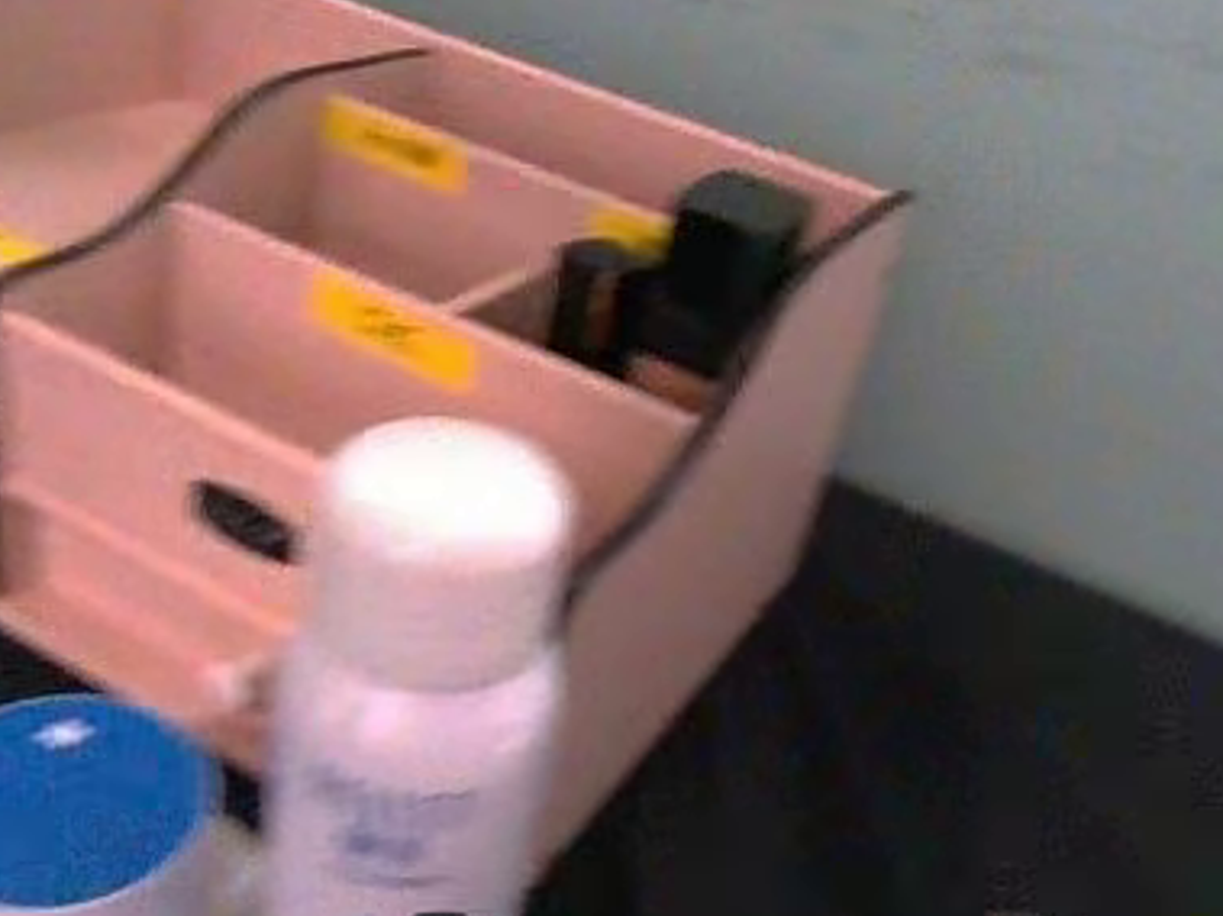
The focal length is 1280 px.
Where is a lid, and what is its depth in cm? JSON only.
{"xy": [440, 511], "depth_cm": 17.1}
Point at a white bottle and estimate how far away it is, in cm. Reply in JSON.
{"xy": [421, 678], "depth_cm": 17.8}
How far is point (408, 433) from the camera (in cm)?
18.3
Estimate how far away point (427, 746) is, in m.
0.183
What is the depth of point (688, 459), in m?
0.279
